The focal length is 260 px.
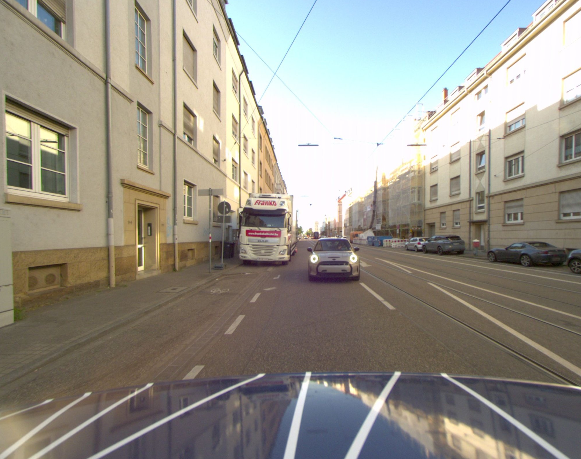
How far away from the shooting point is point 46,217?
5733 mm

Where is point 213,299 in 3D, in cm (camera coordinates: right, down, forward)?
(-199, 185, 698)

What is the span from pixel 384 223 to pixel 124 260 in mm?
38664

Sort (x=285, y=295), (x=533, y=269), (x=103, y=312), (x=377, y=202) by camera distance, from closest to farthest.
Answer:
1. (x=103, y=312)
2. (x=285, y=295)
3. (x=533, y=269)
4. (x=377, y=202)

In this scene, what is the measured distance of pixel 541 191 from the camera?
50.4 feet

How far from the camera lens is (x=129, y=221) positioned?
8.25 meters

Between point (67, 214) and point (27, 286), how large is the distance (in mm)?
1591

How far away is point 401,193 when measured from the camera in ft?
112

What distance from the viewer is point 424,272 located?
35.0 feet

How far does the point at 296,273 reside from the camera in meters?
11.5

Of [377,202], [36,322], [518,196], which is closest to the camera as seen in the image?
[36,322]

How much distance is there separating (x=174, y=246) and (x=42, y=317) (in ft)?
18.1

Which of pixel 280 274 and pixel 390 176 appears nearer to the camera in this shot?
pixel 280 274

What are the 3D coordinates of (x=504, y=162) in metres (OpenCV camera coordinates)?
(15.84, -4.95, 18.61)

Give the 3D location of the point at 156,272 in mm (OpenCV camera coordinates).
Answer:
(-4745, 1546, 9733)

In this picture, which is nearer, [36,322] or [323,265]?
[36,322]

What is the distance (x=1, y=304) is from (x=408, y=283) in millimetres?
9255

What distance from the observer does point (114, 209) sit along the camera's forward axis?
7690 mm

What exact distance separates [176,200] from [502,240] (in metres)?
21.8

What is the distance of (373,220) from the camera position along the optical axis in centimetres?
4542

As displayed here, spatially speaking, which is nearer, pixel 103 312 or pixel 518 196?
pixel 103 312

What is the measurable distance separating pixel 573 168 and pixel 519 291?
40.3 ft

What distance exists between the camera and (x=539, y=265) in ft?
42.0
